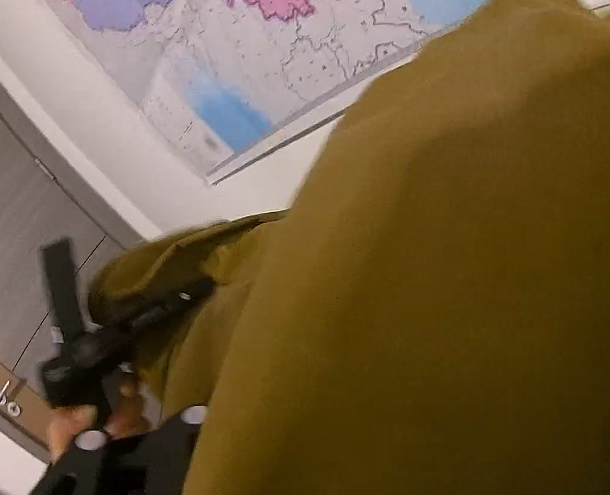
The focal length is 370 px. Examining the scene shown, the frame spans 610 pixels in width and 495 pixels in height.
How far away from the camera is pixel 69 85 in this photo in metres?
0.621

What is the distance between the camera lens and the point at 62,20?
413 mm

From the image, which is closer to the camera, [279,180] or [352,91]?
[352,91]

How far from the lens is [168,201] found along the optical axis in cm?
86.4

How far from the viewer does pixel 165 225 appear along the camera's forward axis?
43.28 inches

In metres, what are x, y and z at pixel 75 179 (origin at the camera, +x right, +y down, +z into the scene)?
(-0.804, -0.240, 1.087)

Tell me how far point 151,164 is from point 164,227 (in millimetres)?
468

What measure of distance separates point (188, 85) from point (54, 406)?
0.364 meters

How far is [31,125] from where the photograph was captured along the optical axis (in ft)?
3.313

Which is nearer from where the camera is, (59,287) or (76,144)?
(59,287)

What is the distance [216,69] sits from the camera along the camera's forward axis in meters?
0.341

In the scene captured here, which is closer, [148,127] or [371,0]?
[371,0]

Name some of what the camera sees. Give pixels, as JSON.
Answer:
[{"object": "mustard garment", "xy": [505, 318]}]

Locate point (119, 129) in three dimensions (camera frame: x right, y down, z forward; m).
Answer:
(-0.386, -0.243, 0.665)

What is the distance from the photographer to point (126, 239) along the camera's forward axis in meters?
1.167

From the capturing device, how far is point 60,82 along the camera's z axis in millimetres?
637

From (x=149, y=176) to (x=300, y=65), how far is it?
62.0cm

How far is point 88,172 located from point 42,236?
0.918ft
